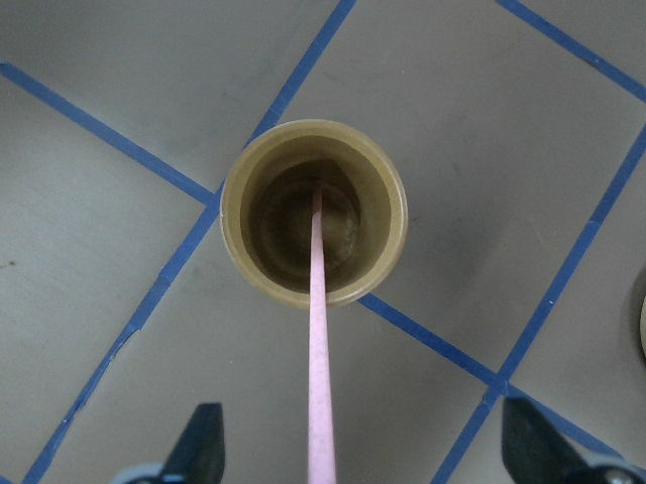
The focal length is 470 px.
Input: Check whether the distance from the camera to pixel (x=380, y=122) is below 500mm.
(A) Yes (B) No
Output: (A)
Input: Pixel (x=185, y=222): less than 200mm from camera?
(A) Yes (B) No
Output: (B)
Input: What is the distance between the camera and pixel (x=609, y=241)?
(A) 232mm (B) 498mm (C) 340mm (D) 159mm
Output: (C)
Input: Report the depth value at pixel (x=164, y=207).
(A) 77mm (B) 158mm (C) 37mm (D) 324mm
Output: (D)
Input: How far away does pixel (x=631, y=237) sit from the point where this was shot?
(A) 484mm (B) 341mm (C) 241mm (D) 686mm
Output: (B)
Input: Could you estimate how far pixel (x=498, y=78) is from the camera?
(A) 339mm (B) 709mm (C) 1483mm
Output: (A)
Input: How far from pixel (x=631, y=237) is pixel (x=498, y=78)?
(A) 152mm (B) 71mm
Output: (A)
